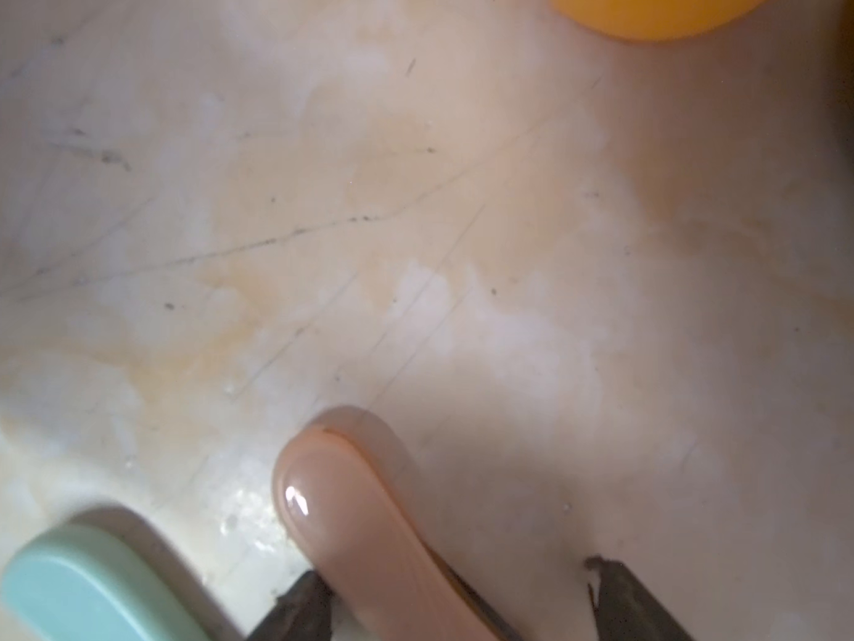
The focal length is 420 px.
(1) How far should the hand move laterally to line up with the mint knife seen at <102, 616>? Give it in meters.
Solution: That's 0.078m to the left.
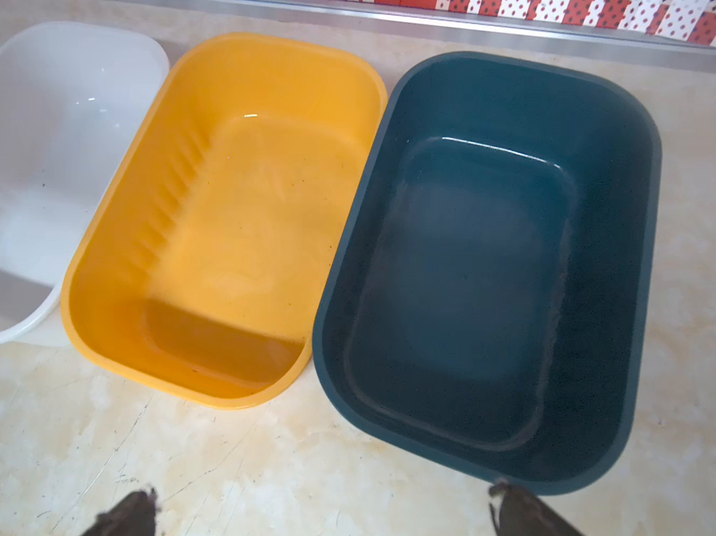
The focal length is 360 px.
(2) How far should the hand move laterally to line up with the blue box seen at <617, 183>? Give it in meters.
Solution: That's 0.199m to the right.
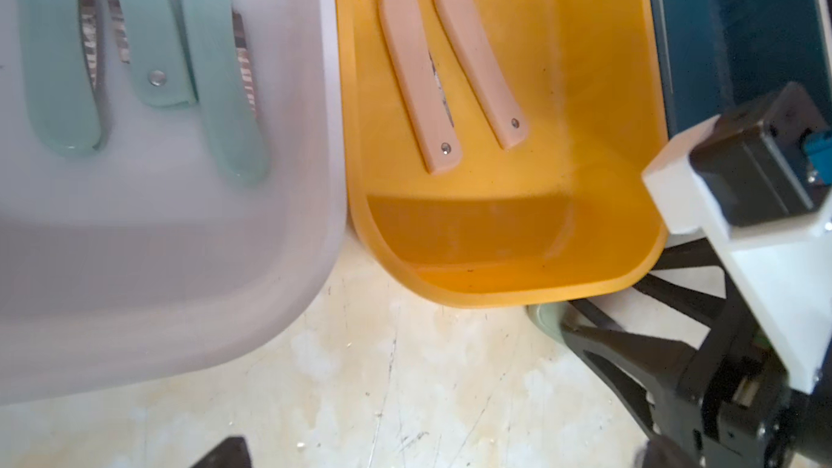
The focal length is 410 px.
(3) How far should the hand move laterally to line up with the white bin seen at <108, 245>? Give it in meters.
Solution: That's 0.137m to the left.
